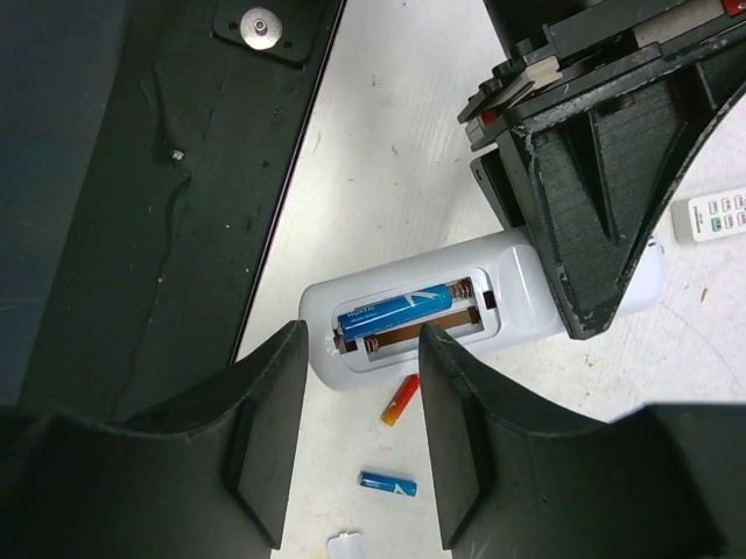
Distance the end effector must still advance to draw even with the white remote control at (711,216)?
=> About 0.181 meters
How far would the fingers have to move in a straight line to touch the blue battery at (366,320)?
=> About 0.022 meters
Does the end effector have to travel left to line up with the white remote control at (711,216)? (yes/no)
=> No
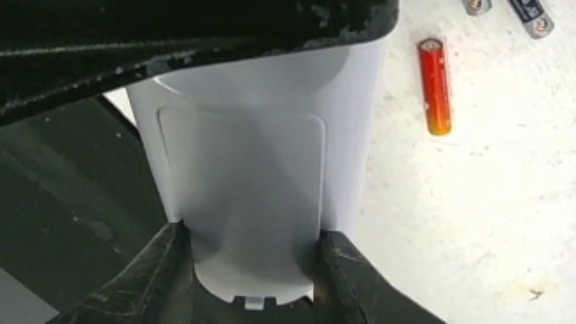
How far would the fingers have to move in a straight line to touch the thin white plastic cover at (256,144)?
=> About 0.036 meters
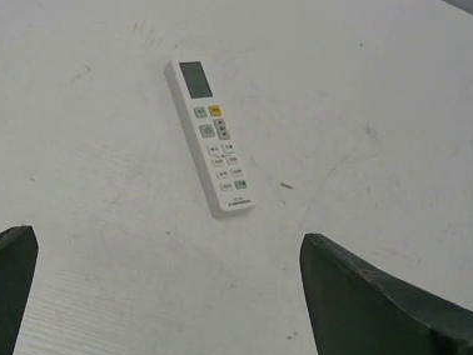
How far would the fingers have to move in a straight line to touch the white remote control at (208,133)?
=> About 0.270 meters
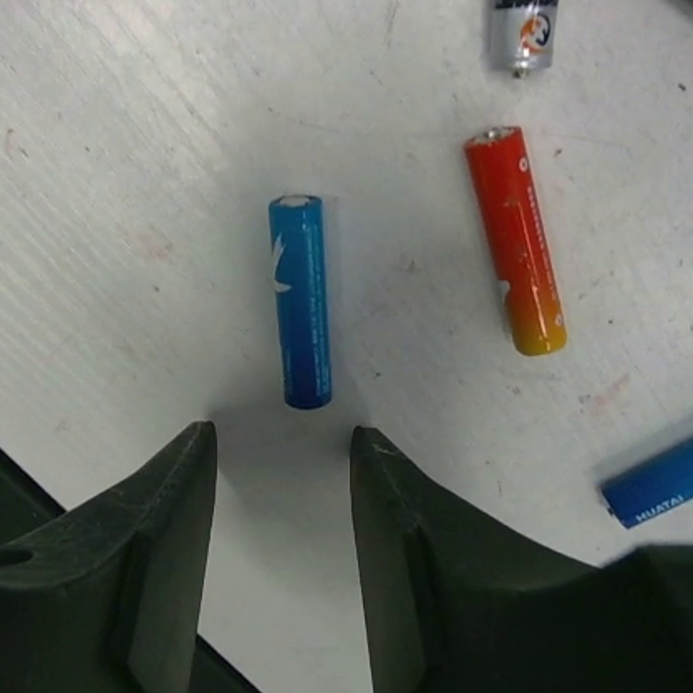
How far would the fingers have to move in a straight line to touch the orange-red battery at (498,156)?
=> About 0.075 meters
